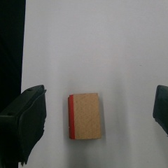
Checking the small tan wooden block at x=86, y=115 against point x=42, y=9, the one with less depth is the small tan wooden block at x=86, y=115.
The z-distance from the camera to point x=140, y=47 is 14 centimetres.
From where the picture was taken, point x=56, y=36 is about 15 centimetres away.
The direct distance between point x=110, y=153 and the small tan wooden block at x=86, y=115 works out to 4 centimetres.
The z-distance from the camera to point x=66, y=86 is 14 centimetres.
